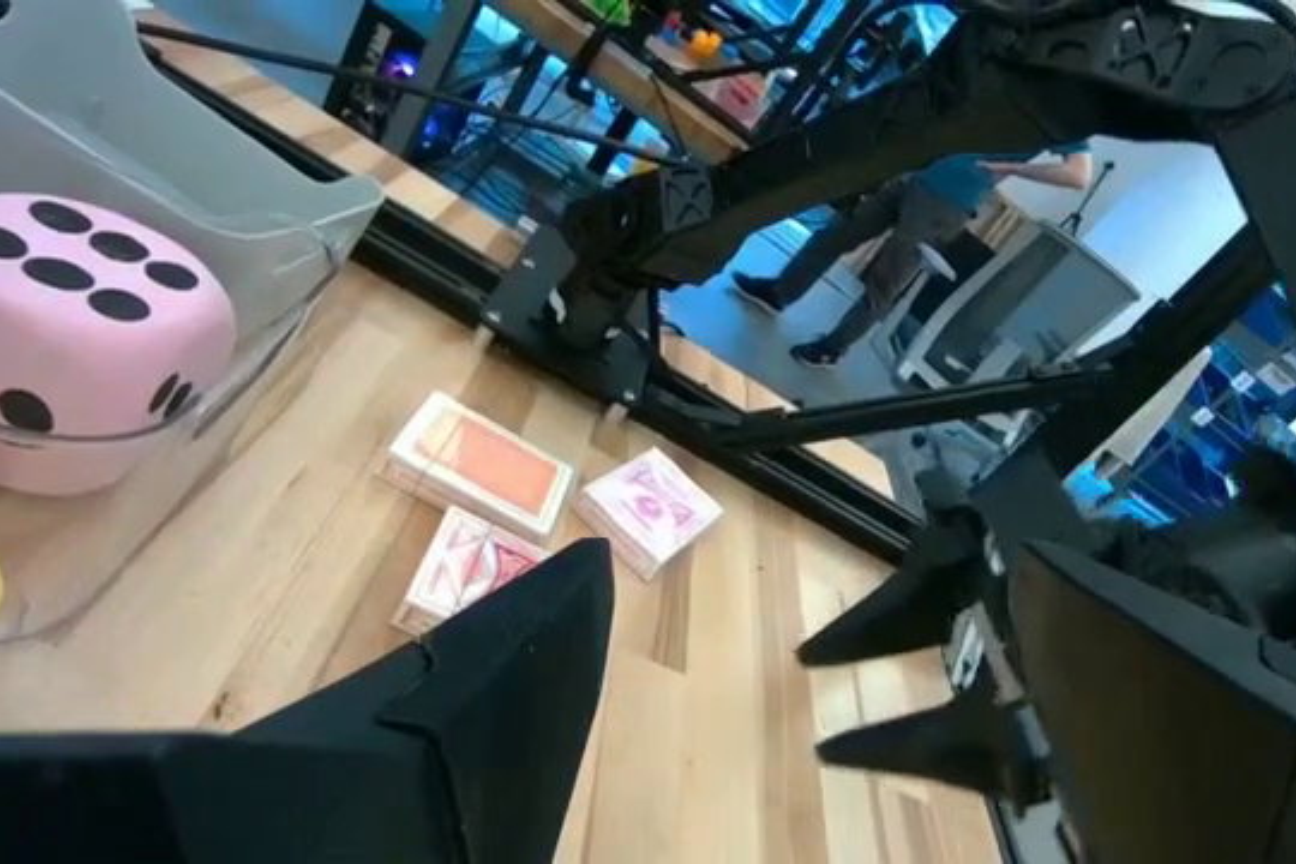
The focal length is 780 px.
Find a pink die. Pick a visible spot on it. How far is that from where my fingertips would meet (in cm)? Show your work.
Where the fingertips would meet: at (826, 575), depth: about 11.0 cm
Pink die: at (106, 310), depth: about 25.9 cm
Ahead = object depth - fingertip depth = 25.9 - 11.0 = 14.9 cm
Right of the fingertips: about -22.8 cm
Down from the fingertips: about -6.2 cm
Distance = sqrt(ahead^2 + right^2 + down^2) = sqrt(14.9^2 + (-22.8)^2 + (-6.2)^2) = 27.9 cm
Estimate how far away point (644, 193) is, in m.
0.506
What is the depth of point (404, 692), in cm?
6.3
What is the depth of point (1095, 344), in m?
2.483
